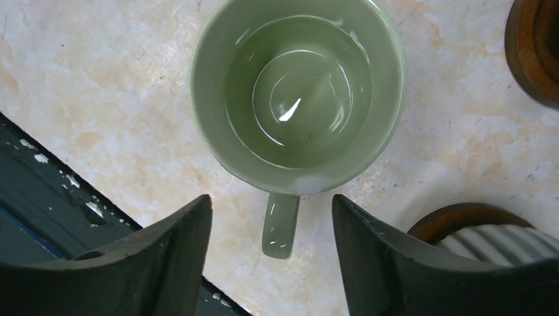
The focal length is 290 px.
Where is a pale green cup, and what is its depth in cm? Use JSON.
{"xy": [319, 83], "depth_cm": 18.9}
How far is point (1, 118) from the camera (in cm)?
23.1
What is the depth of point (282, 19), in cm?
13.4
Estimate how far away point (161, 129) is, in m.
0.220
